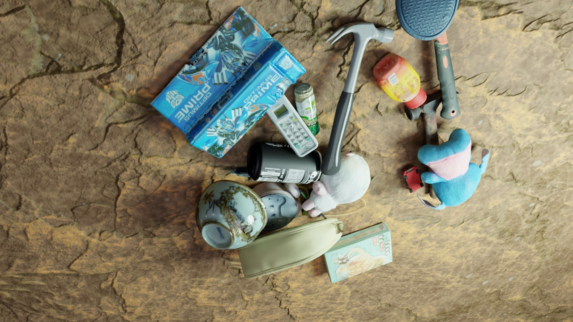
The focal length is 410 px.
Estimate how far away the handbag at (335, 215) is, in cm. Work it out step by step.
Opposite edges: (301, 214), (365, 200)
True size across the line of sight ≈ 16.5 cm
Size in the image = sqrt((365 - 301)^2 + (214 - 200)^2) = 66 px
Distance from the camera = focal length * true size / size in the image = 410 * 16.5 / 66 = 102.5 cm
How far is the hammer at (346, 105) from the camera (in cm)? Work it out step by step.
Opposite edges: (383, 27), (323, 174)
True size across the line of sight ≈ 31.3 cm
Size in the image = sqrt((383 - 323)^2 + (174 - 27)^2) = 159 px
Distance from the camera = focal length * true size / size in the image = 410 * 31.3 / 159 = 80.7 cm
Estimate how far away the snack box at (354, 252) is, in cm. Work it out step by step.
Opposite edges: (325, 264), (391, 240)
True size across the line of sight ≈ 19.8 cm
Size in the image = sqrt((391 - 325)^2 + (264 - 240)^2) = 70 px
Distance from the camera = focal length * true size / size in the image = 410 * 19.8 / 70 = 116.0 cm
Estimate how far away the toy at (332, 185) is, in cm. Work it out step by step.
Opposite edges: (310, 216), (366, 162)
True size across the line of sight ≈ 17.8 cm
Size in the image = sqrt((366 - 310)^2 + (216 - 162)^2) = 78 px
Distance from the camera = focal length * true size / size in the image = 410 * 17.8 / 78 = 93.6 cm
